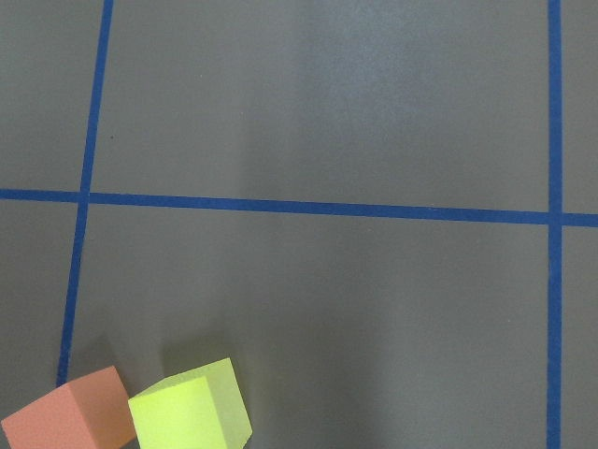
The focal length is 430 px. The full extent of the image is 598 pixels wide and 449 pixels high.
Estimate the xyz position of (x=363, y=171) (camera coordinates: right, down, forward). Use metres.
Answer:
(0.053, -0.043, 0.361)

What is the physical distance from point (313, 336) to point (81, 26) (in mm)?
361

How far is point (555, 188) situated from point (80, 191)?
1.330 ft

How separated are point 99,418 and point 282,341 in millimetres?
148

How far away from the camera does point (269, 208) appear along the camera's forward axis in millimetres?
369

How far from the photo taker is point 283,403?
0.35 metres

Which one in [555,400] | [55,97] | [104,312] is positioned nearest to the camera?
[555,400]

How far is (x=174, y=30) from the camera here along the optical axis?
39.7 centimetres

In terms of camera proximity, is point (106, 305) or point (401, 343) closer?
point (401, 343)

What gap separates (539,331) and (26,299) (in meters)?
0.44

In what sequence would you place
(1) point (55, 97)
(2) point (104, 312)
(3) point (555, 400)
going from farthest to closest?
1. (1) point (55, 97)
2. (2) point (104, 312)
3. (3) point (555, 400)

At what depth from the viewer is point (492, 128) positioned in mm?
351

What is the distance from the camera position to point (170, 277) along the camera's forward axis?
0.37 meters

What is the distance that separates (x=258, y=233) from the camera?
368 mm

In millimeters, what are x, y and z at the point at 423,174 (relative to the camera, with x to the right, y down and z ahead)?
(102, -40, 354)

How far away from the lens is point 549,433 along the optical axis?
0.32 metres

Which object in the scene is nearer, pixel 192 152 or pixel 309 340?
pixel 309 340

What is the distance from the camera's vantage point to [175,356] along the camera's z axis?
366mm

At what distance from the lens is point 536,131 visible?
1.135 feet

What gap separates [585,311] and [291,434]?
248mm

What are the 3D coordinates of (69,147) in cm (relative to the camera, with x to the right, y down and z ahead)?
(-21.3, -7.0, 39.9)

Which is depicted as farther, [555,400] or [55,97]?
[55,97]

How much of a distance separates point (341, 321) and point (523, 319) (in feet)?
0.46
